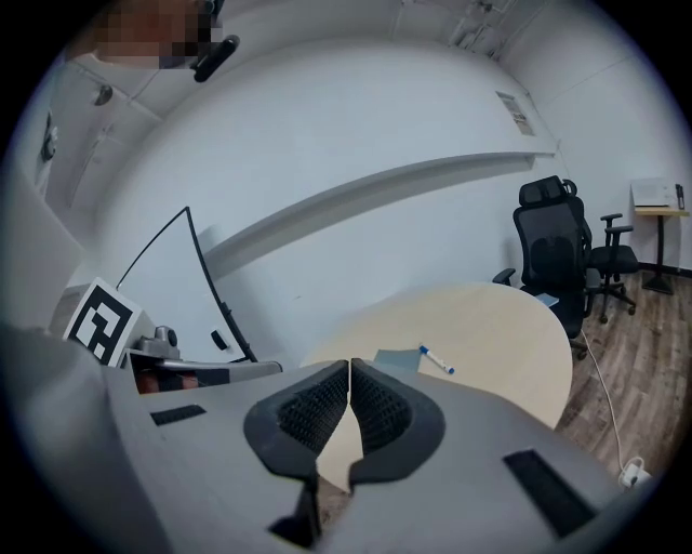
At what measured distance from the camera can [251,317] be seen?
108.7 centimetres

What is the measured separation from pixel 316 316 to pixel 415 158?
1.214 metres

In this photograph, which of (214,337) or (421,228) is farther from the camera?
(421,228)

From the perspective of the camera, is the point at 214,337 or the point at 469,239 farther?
the point at 469,239

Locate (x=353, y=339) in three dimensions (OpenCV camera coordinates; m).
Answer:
(0.026, 0.303, 0.756)

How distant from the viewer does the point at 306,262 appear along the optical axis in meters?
1.051

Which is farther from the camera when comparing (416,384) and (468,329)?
(468,329)

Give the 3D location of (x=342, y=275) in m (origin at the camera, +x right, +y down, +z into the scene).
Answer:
(-0.035, -0.006, 1.068)

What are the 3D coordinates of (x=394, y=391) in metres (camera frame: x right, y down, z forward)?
(0.022, 0.054, 0.066)

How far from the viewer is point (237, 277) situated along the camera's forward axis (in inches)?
41.36

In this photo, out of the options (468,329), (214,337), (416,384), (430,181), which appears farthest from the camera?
(430,181)

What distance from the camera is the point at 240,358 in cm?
78.8

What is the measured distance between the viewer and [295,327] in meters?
1.103

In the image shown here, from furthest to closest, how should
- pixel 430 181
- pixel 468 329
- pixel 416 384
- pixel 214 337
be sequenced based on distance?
pixel 430 181
pixel 214 337
pixel 468 329
pixel 416 384

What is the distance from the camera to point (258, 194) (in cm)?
83.0

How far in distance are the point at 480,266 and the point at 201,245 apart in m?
2.026

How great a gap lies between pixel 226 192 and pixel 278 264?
58.0 cm

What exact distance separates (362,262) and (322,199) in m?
0.476

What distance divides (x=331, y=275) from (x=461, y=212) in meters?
1.065

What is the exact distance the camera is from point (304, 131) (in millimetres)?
786

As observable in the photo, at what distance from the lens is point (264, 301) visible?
3.525 ft

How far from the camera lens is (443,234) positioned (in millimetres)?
1052

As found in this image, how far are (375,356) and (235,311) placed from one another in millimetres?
1083
